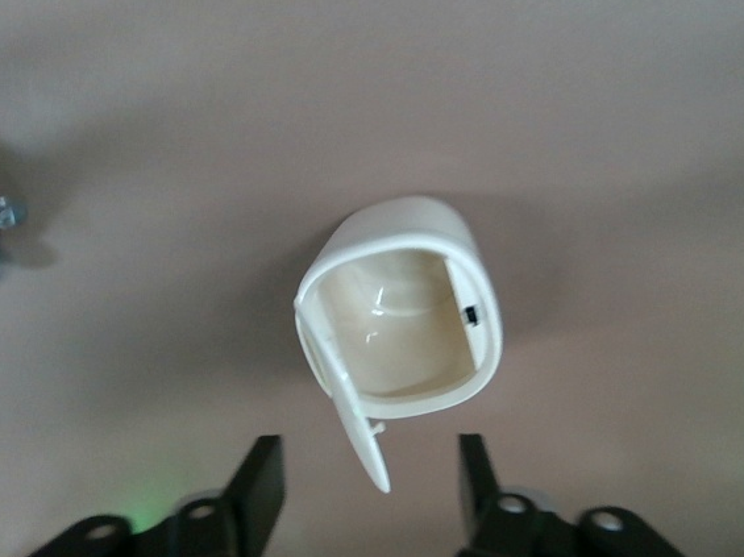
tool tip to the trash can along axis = 27.5 centimeters
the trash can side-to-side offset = 1.5 centimeters right
